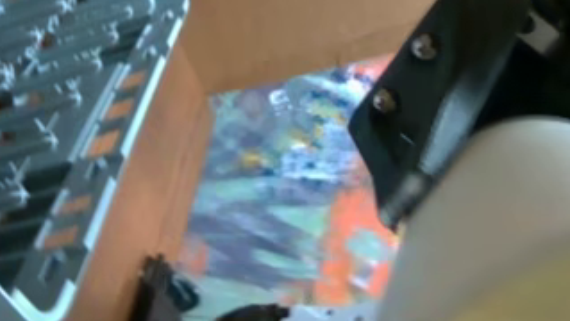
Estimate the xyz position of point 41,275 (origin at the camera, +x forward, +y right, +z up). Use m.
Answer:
(0.371, -0.147, -0.070)

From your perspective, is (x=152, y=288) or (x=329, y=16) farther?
(x=329, y=16)

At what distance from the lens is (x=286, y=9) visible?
90.8cm

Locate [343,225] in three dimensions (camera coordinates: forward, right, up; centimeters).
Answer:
(103.5, 10.6, -11.5)

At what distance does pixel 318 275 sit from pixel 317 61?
38.9 centimetres

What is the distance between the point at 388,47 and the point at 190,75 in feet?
1.058

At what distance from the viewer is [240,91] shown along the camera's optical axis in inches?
38.73

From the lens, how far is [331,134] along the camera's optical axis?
993mm

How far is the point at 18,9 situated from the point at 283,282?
2.321 ft

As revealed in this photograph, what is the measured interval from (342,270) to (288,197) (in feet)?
0.545

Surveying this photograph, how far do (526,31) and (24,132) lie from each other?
0.417 meters

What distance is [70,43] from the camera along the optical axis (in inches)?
21.93

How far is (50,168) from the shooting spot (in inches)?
18.34

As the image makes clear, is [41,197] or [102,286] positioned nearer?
[41,197]

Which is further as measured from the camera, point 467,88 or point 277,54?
point 277,54

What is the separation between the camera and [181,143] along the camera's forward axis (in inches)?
33.02

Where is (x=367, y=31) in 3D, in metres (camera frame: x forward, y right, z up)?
(0.914, 0.133, 0.208)

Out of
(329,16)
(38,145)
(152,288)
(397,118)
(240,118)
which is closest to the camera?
(397,118)

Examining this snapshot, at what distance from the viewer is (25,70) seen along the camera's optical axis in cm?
52.4

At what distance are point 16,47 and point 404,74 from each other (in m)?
0.368

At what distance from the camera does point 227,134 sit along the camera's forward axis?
1003 millimetres

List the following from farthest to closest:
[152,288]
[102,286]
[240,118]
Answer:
[240,118]
[152,288]
[102,286]

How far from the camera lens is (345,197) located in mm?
1021
